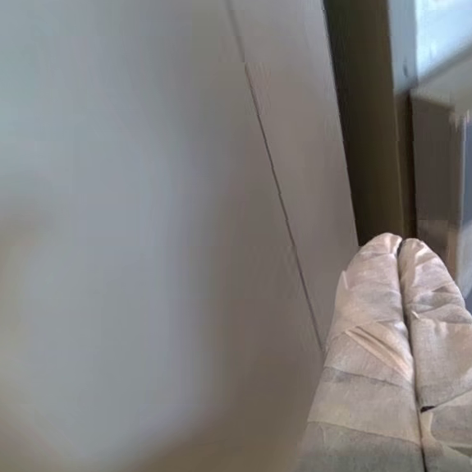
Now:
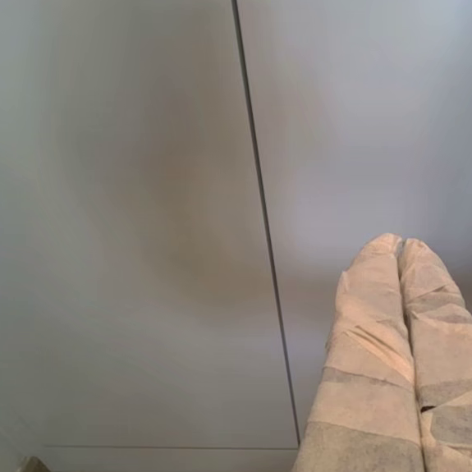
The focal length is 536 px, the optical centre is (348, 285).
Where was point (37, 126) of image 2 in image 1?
out of view
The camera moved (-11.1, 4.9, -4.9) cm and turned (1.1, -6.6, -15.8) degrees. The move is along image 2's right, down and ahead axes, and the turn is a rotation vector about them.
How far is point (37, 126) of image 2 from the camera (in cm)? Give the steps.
In image 1: out of view, so can't triangulate
Estimated depth ≈ 47.2 cm
